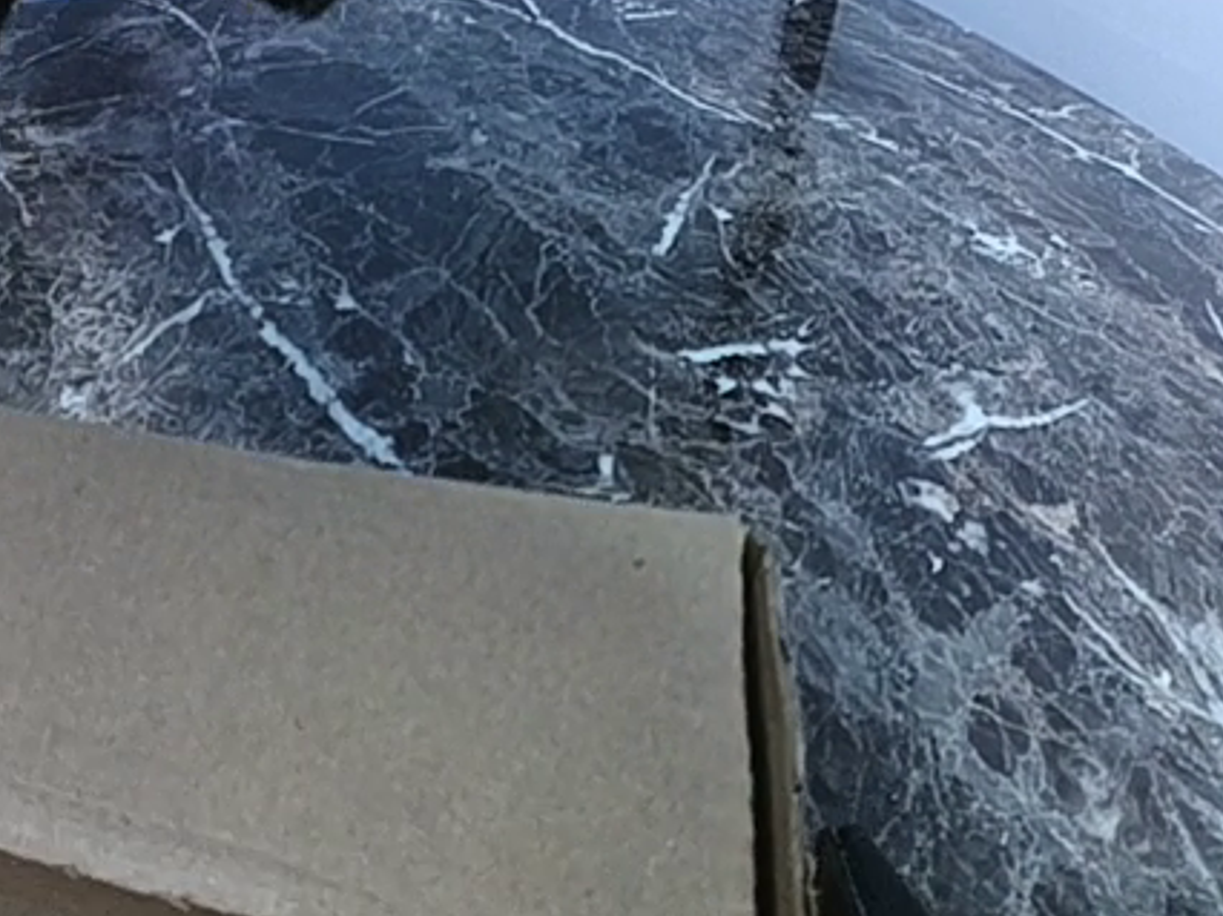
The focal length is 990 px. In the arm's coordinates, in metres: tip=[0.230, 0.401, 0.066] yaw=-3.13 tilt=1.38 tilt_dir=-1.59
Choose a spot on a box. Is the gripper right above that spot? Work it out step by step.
Box: at (87, 684)
Spot straight below the gripper: (641, 872)
Offset right in the image ≈ -0.050 m
Offset up in the image ≈ -0.003 m
Image right, in the arm's axes = (cos(yaw), sin(yaw)) = (cos(-3.13), sin(-3.13)) = (-1.000, -0.012)
Image up, in the arm's axes = (-sin(yaw), cos(yaw)) = (0.012, -1.000)
Move = offset right * image right + offset up * image up = -0.050 * (-1.000, -0.012) + (-0.003) * (0.012, -1.000) = (0.050, 0.004) m
Target = tip + move = (0.230, 0.401) + (0.050, 0.004) = (0.280, 0.405) m
Distance to move = sqrt(0.050^2 + 0.004^2) = 0.050 m
Lined up (within 0.02 m)? 0.050 >= 0.02, so no
